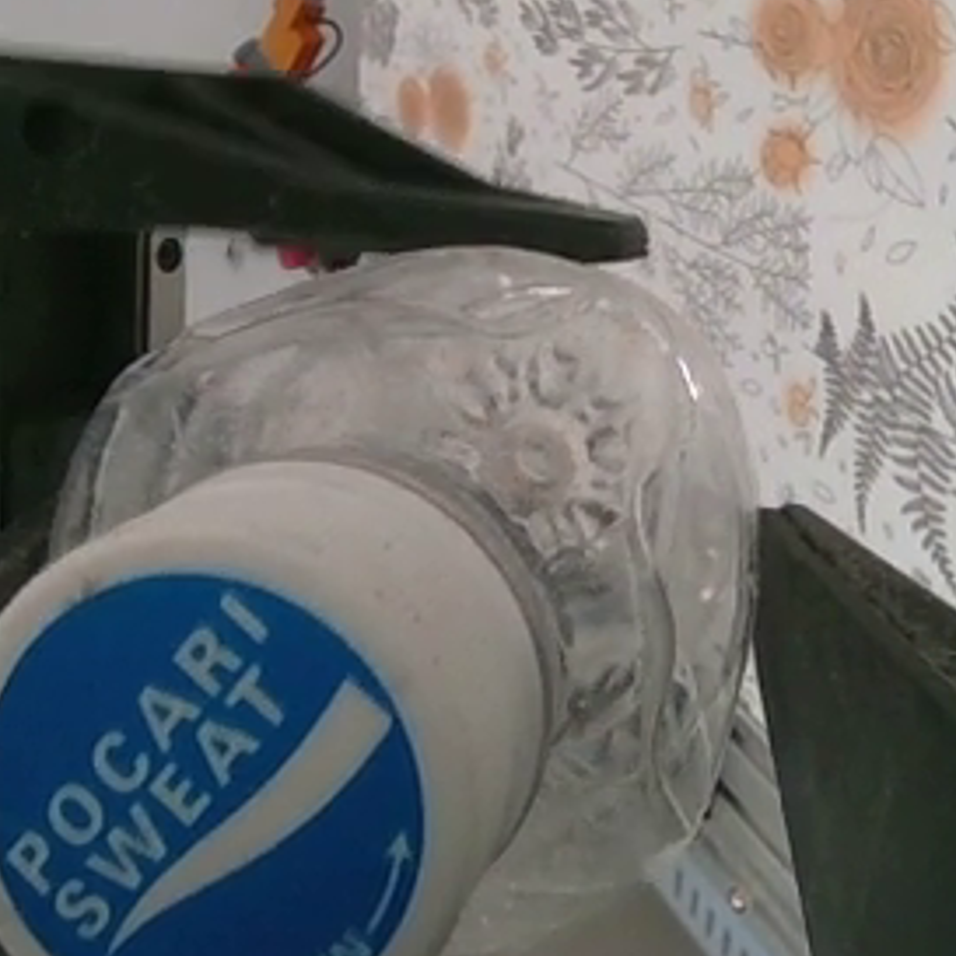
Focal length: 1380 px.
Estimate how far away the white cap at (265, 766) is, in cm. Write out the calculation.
Real size ~ 3.5 cm
Edge pixels: (8, 609), (468, 891)
Size in pixels = sqrt((468 - 8)**2 + (891 - 609)**2) = 540 px
Depth = focal length * real size / size in pixels = 1380 * 3.5 / 540 = 8.9 cm
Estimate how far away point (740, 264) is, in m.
0.47
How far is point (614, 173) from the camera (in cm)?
52.6
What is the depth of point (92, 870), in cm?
8.8
